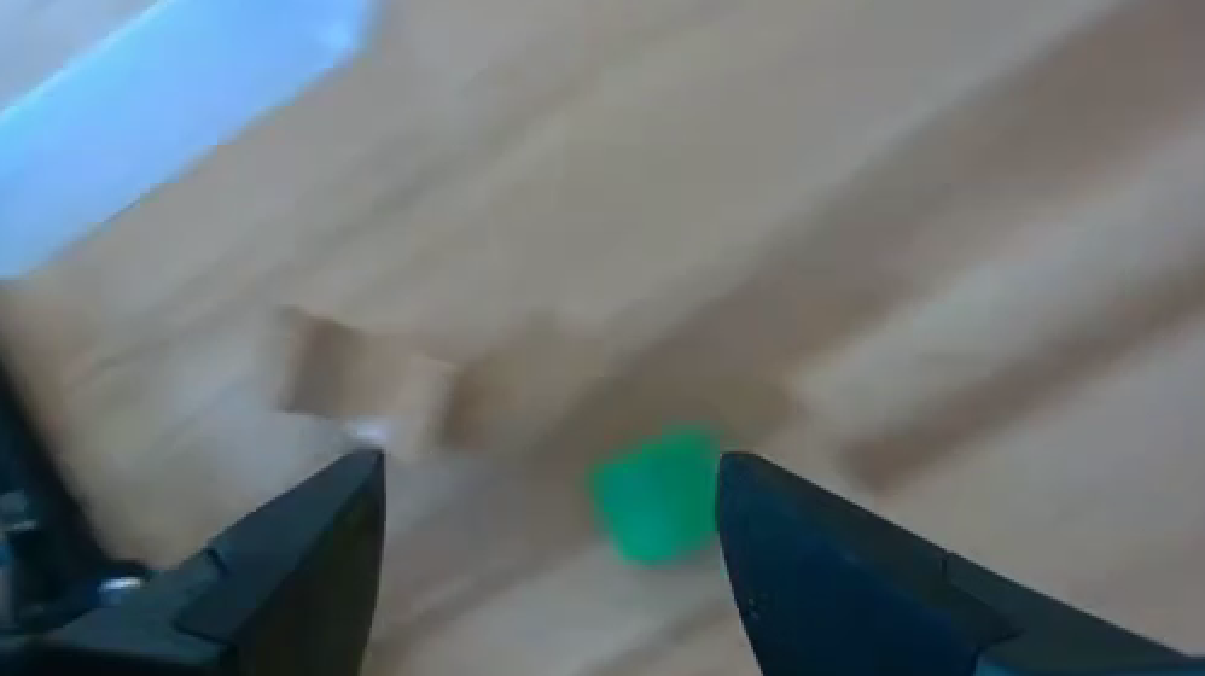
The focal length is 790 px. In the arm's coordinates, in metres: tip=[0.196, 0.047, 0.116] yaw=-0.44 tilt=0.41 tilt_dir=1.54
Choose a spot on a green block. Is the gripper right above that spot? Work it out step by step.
Green block: pixel (653, 493)
Going straight down, the gripper lands at: (604, 428)
Gap right in the image: about 0.015 m
Gap up in the image: about -0.017 m
Image right, in the arm's axes = (cos(yaw), sin(yaw)) = (cos(-0.44), sin(-0.44)) = (0.905, -0.426)
Image up, in the arm's axes = (-sin(yaw), cos(yaw)) = (0.426, 0.905)
Move = gap right * image right + gap up * image up = 0.015 * (0.905, -0.426) + (-0.017) * (0.426, 0.905) = (0.006, -0.022) m
New position = tip + move = (0.196, 0.047) + (0.006, -0.022) = (0.202, 0.025) m
Length of the move = sqrt(0.006^2 + (-0.022)^2) = 0.023 m
Lined up (within 0.02 m)? 0.023 >= 0.02, so no
